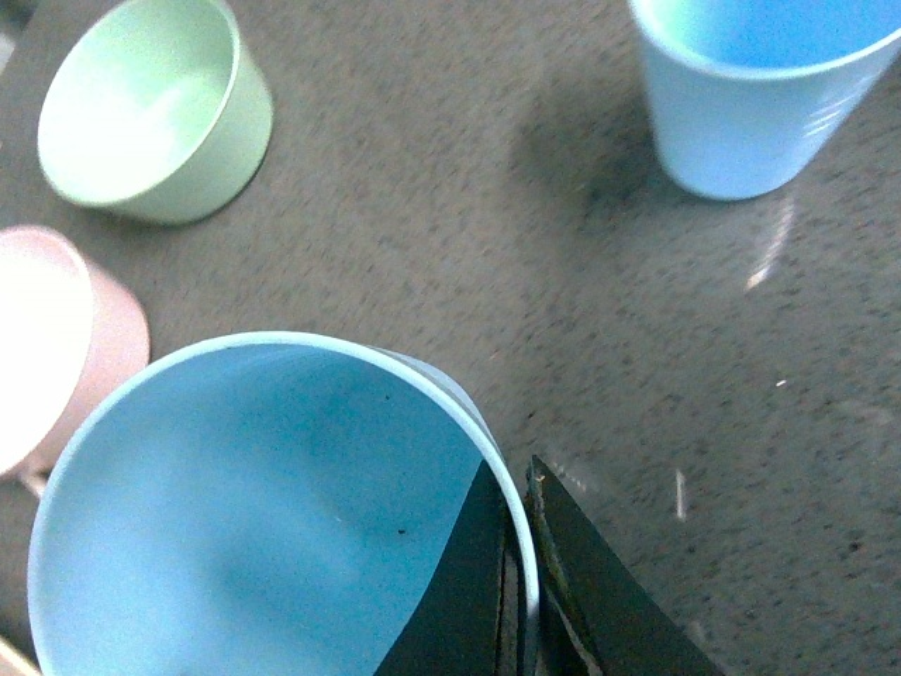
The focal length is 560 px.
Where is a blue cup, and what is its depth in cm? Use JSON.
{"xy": [248, 513], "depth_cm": 13.2}
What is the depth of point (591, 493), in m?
0.202
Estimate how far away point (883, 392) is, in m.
0.182
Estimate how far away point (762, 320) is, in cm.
19.9
